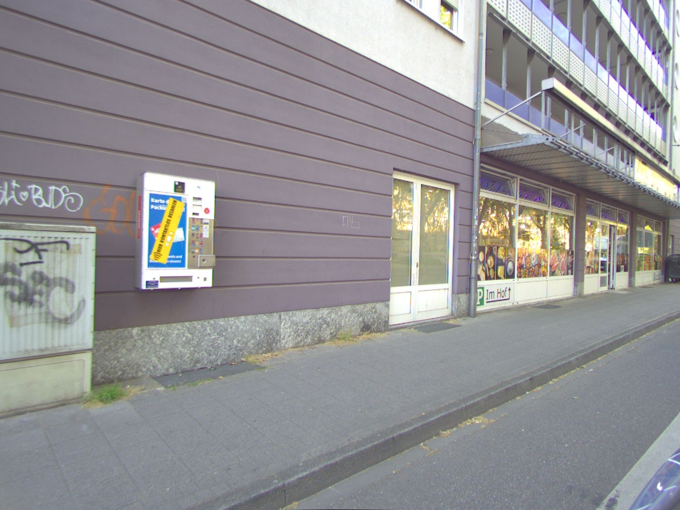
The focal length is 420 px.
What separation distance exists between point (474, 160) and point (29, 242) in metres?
7.16

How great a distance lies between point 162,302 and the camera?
4.15m

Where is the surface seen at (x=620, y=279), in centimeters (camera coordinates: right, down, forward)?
(1046, 88, 1566)

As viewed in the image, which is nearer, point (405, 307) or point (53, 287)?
point (53, 287)

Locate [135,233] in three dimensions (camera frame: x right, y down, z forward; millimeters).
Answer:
(-1928, -195, 3995)

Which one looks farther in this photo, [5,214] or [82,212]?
[82,212]

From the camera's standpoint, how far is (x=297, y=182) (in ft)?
17.2

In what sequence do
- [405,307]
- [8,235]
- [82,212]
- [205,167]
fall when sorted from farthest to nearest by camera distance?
[405,307], [205,167], [82,212], [8,235]

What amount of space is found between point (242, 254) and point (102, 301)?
4.82 ft

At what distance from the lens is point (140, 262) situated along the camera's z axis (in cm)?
393

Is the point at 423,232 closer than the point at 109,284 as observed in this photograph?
No

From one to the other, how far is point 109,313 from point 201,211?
4.02 ft

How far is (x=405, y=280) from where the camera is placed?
7055 mm

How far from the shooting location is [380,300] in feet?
21.0

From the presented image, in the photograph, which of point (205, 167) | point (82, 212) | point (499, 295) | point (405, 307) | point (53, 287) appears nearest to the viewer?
point (53, 287)

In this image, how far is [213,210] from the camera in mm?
4229

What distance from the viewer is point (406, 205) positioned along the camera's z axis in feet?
23.1

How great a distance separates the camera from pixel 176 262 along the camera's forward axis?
401 centimetres

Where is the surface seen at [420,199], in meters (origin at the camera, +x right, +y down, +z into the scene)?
(1.37, -0.92, 7.17)

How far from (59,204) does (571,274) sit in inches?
495

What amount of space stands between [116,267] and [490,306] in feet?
24.1

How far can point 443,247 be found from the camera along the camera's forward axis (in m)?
7.77

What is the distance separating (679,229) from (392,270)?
2406 cm
